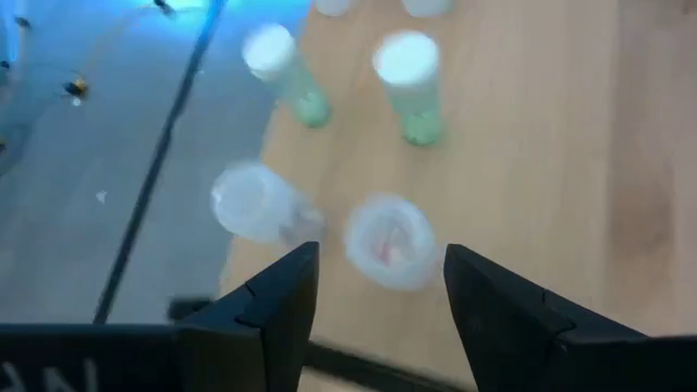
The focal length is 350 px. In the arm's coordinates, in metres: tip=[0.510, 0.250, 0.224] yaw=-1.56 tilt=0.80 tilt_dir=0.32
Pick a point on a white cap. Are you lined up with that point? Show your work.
White cap: at (269, 43)
Going straight down, the gripper lands at: (419, 294)
Gap right in the picture ~ -0.057 m
Gap up in the picture ~ 0.118 m
Picture right, in the arm's axes = (cos(yaw), sin(yaw)) = (cos(-1.56), sin(-1.56)) = (0.011, -1.000)
Picture up, in the arm's axes = (-sin(yaw), cos(yaw)) = (1.000, 0.011)
Move = gap right * picture right + gap up * picture up = -0.057 * (0.011, -1.000) + 0.118 * (1.000, 0.011) = (0.117, 0.058) m
New position = tip + move = (0.510, 0.250) + (0.117, 0.058) = (0.627, 0.308) m
Length of the move = sqrt(0.117**2 + 0.058**2) = 0.131 m
Lined up (within 0.02 m)? 0.131 >= 0.02, so no
